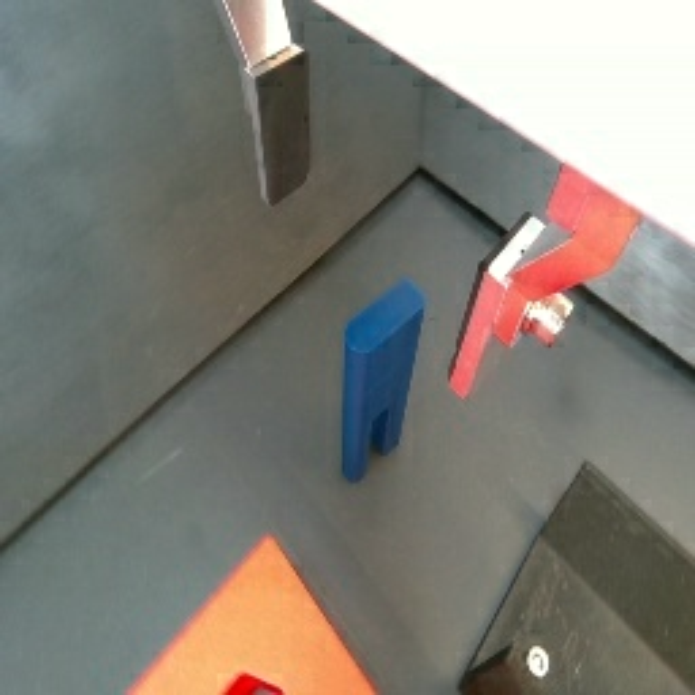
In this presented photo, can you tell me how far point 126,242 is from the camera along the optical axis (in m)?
0.258

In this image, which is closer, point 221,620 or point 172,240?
point 221,620

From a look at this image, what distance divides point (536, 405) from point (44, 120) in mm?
323

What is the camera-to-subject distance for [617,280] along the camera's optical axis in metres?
0.304

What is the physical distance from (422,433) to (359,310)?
0.085m

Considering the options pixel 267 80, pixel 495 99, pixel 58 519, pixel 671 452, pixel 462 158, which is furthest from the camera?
pixel 462 158

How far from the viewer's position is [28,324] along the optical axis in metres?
0.234

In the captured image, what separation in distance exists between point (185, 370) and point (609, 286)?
0.992ft

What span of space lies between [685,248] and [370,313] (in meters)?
0.244

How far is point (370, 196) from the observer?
0.352 meters

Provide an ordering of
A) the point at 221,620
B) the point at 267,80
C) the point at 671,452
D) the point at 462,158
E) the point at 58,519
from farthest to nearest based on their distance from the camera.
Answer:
the point at 462,158, the point at 671,452, the point at 58,519, the point at 221,620, the point at 267,80

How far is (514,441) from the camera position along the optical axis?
27.0 cm

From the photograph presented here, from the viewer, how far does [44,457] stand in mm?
241

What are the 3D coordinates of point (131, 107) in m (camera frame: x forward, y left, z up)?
(0.256, 0.126, 0.111)

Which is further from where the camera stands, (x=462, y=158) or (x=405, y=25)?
(x=462, y=158)

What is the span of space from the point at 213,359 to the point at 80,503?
0.102m

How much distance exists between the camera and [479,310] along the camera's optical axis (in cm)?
11.4

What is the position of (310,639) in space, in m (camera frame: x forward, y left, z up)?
(0.174, 0.012, -0.089)

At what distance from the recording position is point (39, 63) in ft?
0.759

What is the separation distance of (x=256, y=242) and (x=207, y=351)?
67 millimetres

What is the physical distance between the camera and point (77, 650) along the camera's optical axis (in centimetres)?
21.6

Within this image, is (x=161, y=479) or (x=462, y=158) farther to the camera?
(x=462, y=158)

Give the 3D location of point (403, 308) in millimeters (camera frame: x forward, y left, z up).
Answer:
(187, -28, 14)
